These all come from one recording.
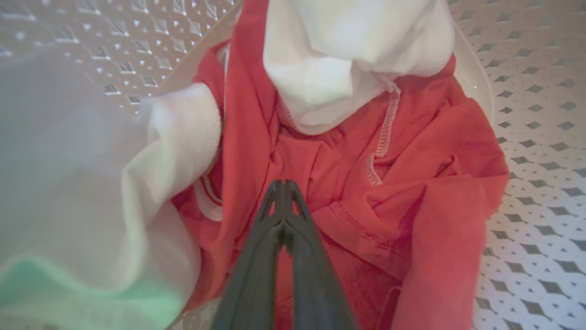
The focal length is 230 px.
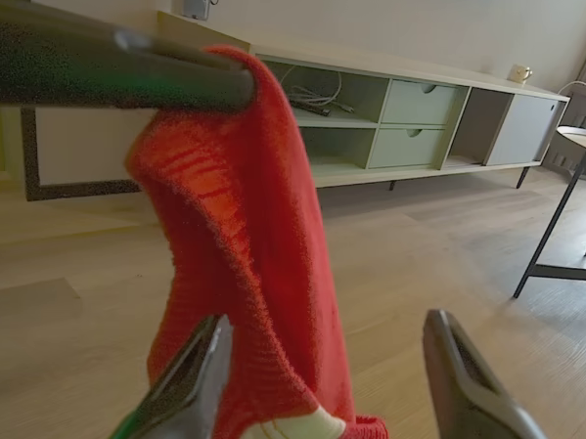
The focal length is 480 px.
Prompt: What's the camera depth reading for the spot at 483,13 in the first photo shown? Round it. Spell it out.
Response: Fourteen centimetres

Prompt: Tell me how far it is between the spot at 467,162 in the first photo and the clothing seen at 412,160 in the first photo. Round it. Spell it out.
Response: Three centimetres

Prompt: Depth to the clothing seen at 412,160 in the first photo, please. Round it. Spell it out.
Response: Thirteen centimetres

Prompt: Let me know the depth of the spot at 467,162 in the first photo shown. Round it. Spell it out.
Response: Thirteen centimetres

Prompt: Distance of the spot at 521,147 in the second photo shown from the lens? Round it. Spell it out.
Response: Two hundred twenty-eight centimetres

